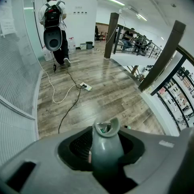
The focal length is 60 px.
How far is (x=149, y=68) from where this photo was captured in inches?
238.73

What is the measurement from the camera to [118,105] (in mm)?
871

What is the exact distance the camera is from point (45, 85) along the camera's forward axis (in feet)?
3.27

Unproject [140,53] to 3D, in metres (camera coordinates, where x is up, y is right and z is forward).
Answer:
(2.390, 2.363, 2.478)

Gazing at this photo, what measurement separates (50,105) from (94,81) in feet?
2.80

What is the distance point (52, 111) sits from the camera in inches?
29.24

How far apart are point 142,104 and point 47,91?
1717 millimetres

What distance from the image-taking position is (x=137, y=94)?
3.370ft

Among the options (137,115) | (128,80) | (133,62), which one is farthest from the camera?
(133,62)

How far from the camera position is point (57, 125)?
0.65 m

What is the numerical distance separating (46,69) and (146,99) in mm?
2439

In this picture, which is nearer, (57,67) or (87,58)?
(57,67)

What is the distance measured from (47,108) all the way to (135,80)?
1.81 meters

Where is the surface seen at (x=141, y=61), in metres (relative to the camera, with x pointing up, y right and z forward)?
(1.928, 2.374, 2.498)

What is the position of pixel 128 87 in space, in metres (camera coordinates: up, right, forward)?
(0.199, 0.624, 1.107)

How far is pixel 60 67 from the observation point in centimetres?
132.9

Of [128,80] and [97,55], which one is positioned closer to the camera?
[128,80]

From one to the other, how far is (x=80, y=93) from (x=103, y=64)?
1.05 metres

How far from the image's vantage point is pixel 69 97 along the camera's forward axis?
2.911ft

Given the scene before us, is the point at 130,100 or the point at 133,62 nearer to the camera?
the point at 130,100

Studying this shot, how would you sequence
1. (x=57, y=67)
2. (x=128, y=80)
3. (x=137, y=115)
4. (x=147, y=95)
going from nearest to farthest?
(x=137, y=115) → (x=147, y=95) → (x=128, y=80) → (x=57, y=67)

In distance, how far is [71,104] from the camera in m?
0.83

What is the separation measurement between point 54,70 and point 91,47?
1965 millimetres
